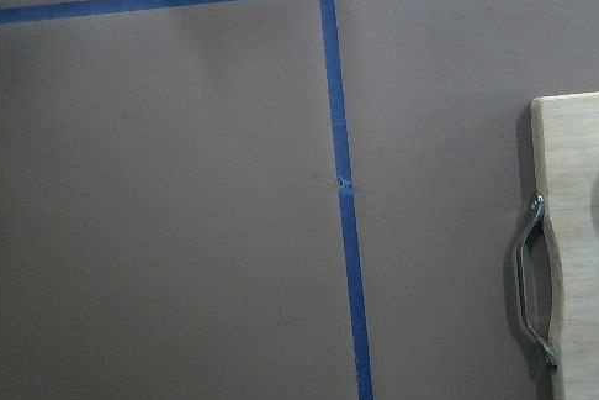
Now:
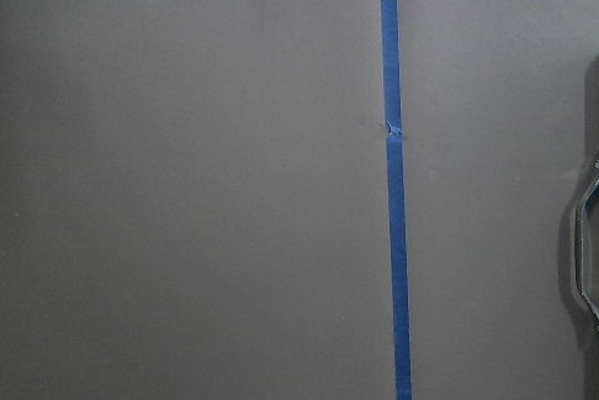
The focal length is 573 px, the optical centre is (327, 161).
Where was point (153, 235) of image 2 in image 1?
[127, 292]
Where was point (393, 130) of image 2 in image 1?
[344, 183]
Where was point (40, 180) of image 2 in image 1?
[20, 246]
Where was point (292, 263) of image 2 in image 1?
[258, 312]
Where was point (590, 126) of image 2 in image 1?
[525, 170]
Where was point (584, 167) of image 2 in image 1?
[522, 208]
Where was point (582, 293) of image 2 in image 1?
[528, 326]
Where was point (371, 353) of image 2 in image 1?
[336, 393]
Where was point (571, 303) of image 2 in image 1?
[519, 335]
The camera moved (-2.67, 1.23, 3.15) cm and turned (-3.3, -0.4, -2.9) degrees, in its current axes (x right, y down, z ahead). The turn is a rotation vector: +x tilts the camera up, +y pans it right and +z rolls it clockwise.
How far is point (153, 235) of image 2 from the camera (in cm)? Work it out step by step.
In image 1: (127, 292)
Lens distortion: small
Corrected for the turn = (127, 292) rotated by (3.3, 0.4, 2.9) degrees = (128, 247)
Shift in x = 128 - 153 = -25 px
Pixels from centre = 128 - 327 = -199 px
Depth = (focal length * move right - pixels from centre * move ahead) / shift = (573 * (-2.67) - (-199) * 3.15) / (-25) = (-1529.91 - (-626.85)) / (-25) = -903.06 / (-25) = 36.1 cm
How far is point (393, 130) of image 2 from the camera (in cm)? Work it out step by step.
In image 1: (344, 183)
Lens distortion: small
Corrected for the turn = (344, 183) rotated by (3.3, 0.4, 2.9) degrees = (348, 151)
Shift in x = 348 - 393 = -45 px
Pixels from centre = 348 - 327 = 21 px
Depth = (focal length * move right - pixels from centre * move ahead) / shift = (573 * (-2.67) - 21 * 3.15) / (-45) = (-1529.91 - 66.15) / (-45) = -1596.06 / (-45) = 35.5 cm
